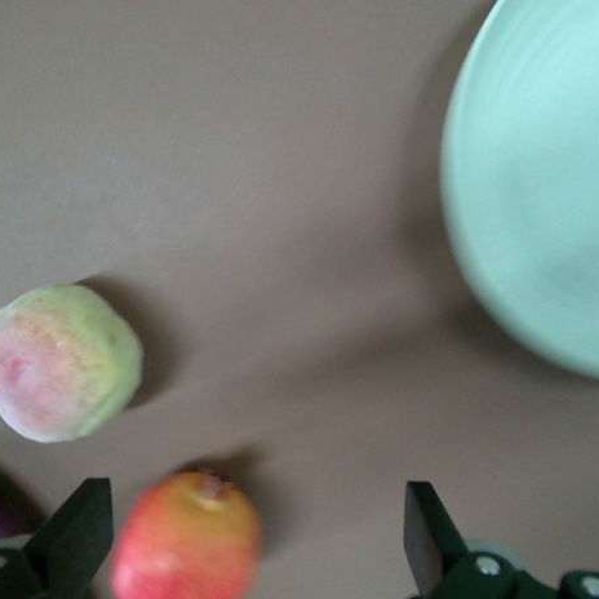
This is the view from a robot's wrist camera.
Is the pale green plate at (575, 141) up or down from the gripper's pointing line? up
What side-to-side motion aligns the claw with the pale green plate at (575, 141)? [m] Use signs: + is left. -0.151
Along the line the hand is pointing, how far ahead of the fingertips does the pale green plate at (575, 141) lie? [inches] 3.9
